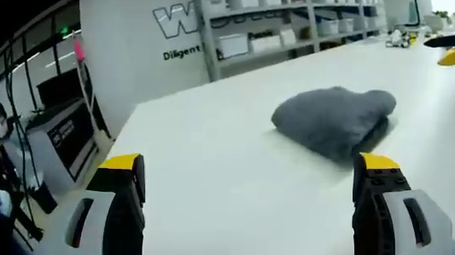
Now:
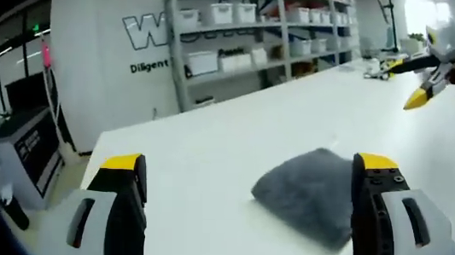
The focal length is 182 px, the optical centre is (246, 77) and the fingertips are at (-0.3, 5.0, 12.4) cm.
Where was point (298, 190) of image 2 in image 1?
[313, 118]
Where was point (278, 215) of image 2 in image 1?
[295, 139]
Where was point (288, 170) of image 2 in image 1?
[304, 100]
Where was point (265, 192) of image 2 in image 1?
[283, 117]
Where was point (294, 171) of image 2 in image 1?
[310, 102]
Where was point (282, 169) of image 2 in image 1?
[297, 98]
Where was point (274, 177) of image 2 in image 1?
[290, 105]
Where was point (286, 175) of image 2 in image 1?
[301, 104]
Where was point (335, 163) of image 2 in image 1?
[347, 94]
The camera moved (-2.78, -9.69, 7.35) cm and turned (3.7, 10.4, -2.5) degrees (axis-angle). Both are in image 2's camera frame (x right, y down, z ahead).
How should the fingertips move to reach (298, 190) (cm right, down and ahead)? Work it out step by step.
Same point in image 1: (313, 118)
Lens distortion: too large to triangulate
Depth by eye ≈ 23.6 cm
Right of the camera ≈ 8.2 cm
Down from the camera ≈ 17.8 cm
From the fingertips = (right, down, depth) - fingertips = (8.2, 17.8, 23.6) - (-0.3, 5.0, 12.4) = (8.5, 12.8, 11.2) cm
Would the fingertips close on that exact spot? no
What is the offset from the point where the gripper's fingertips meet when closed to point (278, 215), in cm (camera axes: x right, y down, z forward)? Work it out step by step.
Same point in image 1: (295, 139)
Lens distortion: too large to triangulate
Depth by eye ≈ 23.1 cm
Right of the camera ≈ 5.3 cm
Down from the camera ≈ 22.8 cm
From the fingertips = (right, down, depth) - fingertips = (5.3, 22.8, 23.1) - (-0.3, 5.0, 12.4) = (5.6, 17.8, 10.7) cm
Would the fingertips close on that exact spot? no
